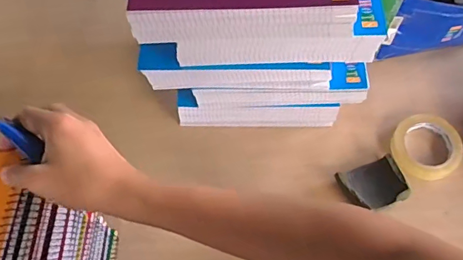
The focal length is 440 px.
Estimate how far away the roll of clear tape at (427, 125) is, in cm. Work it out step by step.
Endpoints: (389, 148), (462, 148)
Physical size ≈ 11.5 cm
Size in the image = 462 − 389 = 73 px
Distance = focal length × physical size ÷ size in the image = 440 × 11.5 ÷ 73 = 69.3 cm
